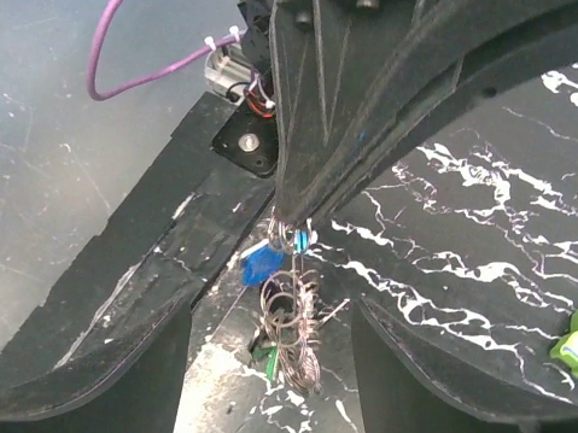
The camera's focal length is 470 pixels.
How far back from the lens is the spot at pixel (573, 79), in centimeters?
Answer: 49.3 cm.
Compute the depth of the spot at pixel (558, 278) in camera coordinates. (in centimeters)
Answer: 41.0 cm.
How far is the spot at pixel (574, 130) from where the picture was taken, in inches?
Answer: 18.5 in.
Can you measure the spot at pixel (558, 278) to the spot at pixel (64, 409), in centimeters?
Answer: 43.7 cm.
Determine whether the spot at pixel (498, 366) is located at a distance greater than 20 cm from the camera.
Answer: Yes.
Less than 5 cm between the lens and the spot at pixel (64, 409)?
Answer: No.
